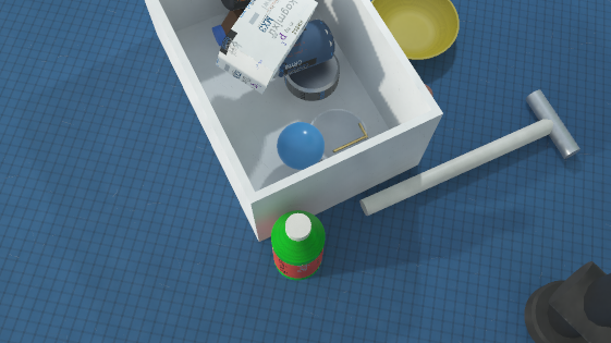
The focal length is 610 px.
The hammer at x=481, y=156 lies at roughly 88 cm from the camera.
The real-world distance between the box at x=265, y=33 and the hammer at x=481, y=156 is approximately 36 cm.
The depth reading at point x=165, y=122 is 92 cm.
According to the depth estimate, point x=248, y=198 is 70 cm from the camera.
